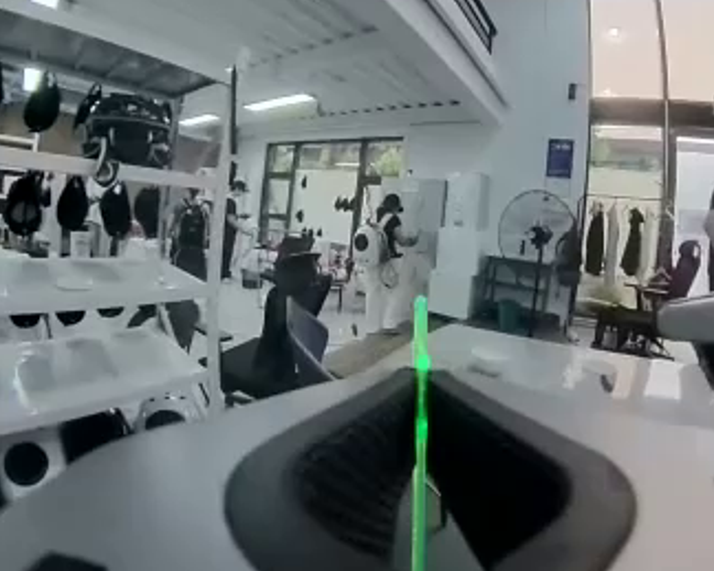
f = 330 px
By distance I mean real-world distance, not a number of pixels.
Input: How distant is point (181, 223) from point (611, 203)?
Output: Roughly 426.5 centimetres.
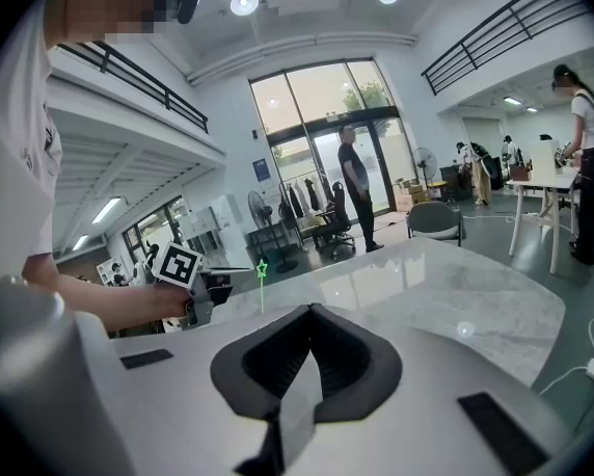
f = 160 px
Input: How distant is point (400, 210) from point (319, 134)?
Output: Roughly 266.9 centimetres.
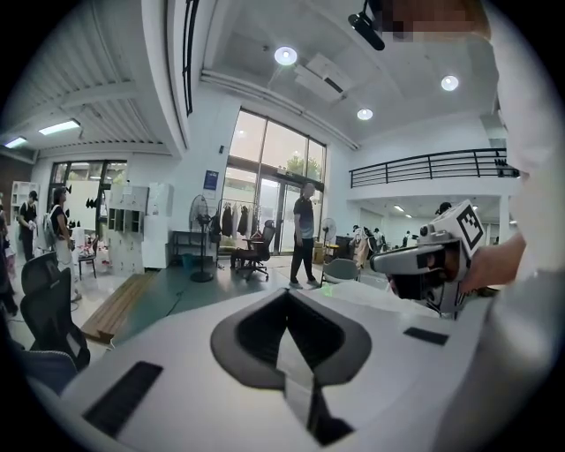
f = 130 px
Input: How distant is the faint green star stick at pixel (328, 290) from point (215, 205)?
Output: Roughly 298.4 centimetres.
